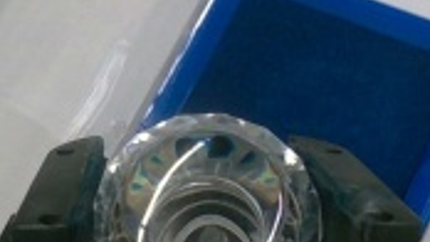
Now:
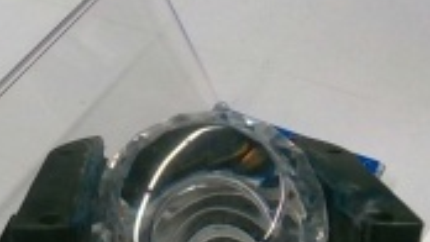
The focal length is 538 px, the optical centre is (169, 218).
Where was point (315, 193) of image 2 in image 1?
on the gripper
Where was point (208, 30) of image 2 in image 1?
out of view
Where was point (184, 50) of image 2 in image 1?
out of view
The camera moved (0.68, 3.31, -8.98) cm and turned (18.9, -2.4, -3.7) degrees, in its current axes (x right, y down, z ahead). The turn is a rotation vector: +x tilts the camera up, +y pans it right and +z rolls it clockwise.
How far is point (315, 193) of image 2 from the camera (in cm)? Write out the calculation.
Match in image 1: it moves with the camera, so can't triangulate
Depth by eye ≈ 9.1 cm
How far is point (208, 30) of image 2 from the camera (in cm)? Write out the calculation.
Match in image 1: out of view, so can't triangulate
Depth by eye ≈ 32.9 cm
